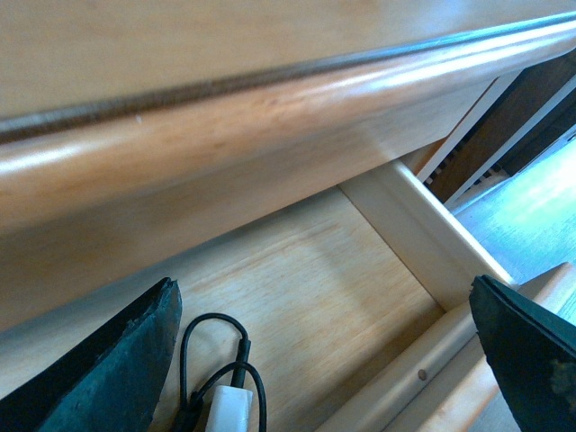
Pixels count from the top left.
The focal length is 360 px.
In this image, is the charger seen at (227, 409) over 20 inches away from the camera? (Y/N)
N
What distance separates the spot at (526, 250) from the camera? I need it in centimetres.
Around 84.5 centimetres.
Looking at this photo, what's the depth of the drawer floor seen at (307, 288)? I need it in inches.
I'd say 11.7 inches.
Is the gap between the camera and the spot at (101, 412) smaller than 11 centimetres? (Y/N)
Y
